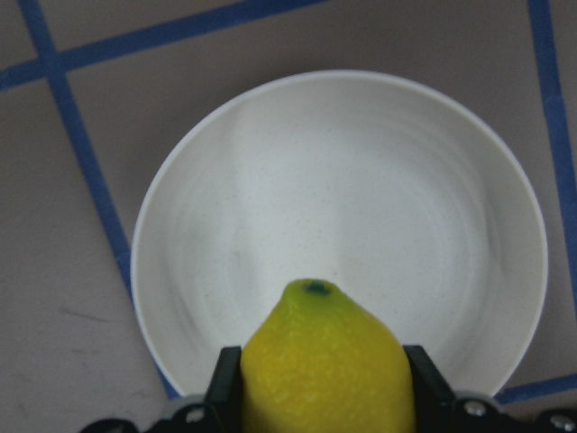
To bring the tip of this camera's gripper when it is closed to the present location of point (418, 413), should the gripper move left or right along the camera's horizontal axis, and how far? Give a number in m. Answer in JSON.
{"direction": "right", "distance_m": 0.029}

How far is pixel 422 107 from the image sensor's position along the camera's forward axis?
0.630ft

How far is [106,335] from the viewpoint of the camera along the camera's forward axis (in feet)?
0.780

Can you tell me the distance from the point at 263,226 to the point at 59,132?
0.376 ft

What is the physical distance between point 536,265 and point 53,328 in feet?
0.848

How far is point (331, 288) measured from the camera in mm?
145

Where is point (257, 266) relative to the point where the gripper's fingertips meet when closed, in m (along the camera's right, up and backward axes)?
(-0.029, 0.031, -0.063)

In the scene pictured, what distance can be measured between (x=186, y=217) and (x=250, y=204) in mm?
33

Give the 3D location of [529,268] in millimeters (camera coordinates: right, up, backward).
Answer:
(116, -25, -204)

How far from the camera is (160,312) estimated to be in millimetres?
213

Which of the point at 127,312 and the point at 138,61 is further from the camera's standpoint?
the point at 127,312

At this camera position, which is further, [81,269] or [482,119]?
[81,269]

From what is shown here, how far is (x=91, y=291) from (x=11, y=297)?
0.046m

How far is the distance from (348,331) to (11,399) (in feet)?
0.763

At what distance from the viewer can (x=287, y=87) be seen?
0.185m

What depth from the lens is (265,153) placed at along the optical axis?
0.209 meters

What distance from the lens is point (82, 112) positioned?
21.1 cm

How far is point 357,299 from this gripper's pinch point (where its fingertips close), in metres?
0.073

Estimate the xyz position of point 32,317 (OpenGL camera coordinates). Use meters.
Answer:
(-0.145, -0.057, -0.236)

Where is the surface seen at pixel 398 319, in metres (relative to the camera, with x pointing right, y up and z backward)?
(0.059, -0.057, -0.230)

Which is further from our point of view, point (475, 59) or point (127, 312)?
point (127, 312)

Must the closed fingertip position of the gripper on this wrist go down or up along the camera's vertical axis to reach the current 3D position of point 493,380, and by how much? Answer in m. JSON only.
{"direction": "down", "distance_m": 0.026}

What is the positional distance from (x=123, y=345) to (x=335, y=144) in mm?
163

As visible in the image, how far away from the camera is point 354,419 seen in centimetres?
11.2

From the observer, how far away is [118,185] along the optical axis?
0.219 metres
